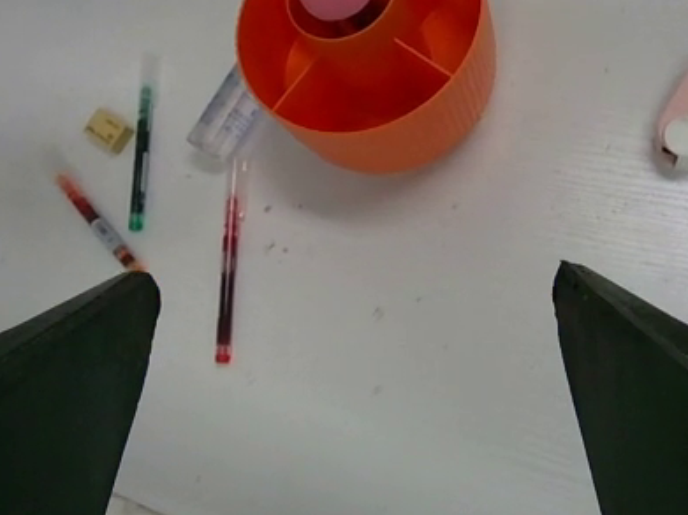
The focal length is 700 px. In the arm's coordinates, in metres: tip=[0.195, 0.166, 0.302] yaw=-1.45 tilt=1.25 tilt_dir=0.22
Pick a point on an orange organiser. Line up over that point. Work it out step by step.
Orange organiser: at (380, 99)
Where the gripper would land: (505, 391)
Gap right in the image ≈ -0.057 m
Gap up in the image ≈ 0.169 m
Image right, in the arm's axes = (cos(yaw), sin(yaw)) = (cos(-1.45), sin(-1.45)) = (0.121, -0.993)
Image up, in the arm's axes = (-sin(yaw), cos(yaw)) = (0.993, 0.121)
Move = gap right × image right + gap up × image up = -0.057 × (0.121, -0.993) + 0.169 × (0.993, 0.121) = (0.161, 0.077) m
Goal = tip + move = (0.195, 0.166) + (0.161, 0.077) = (0.356, 0.243) m
Distance to move = √(0.161² + 0.077²) = 0.178 m
Already lined up (within 0.02 m)? 0.178 ≥ 0.02, so no
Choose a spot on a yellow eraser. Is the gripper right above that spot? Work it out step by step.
Yellow eraser: at (106, 127)
Where the gripper would land: (505, 391)
Gap right in the image ≈ -0.280 m
Gap up in the image ≈ 0.197 m
Image right, in the arm's axes = (cos(yaw), sin(yaw)) = (cos(-1.45), sin(-1.45)) = (0.121, -0.993)
Image up, in the arm's axes = (-sin(yaw), cos(yaw)) = (0.993, 0.121)
Move = gap right × image right + gap up × image up = -0.280 × (0.121, -0.993) + 0.197 × (0.993, 0.121) = (0.162, 0.302) m
Goal = tip + move = (0.195, 0.166) + (0.162, 0.302) = (0.357, 0.468) m
Distance to move = √(0.162² + 0.302²) = 0.343 m
Lined up (within 0.02 m)? 0.343 ≥ 0.02, so no
